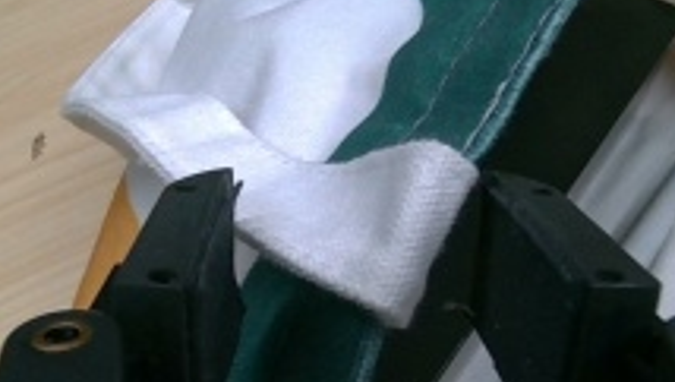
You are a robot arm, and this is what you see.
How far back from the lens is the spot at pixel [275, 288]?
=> 12.3 centimetres
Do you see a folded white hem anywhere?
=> yes
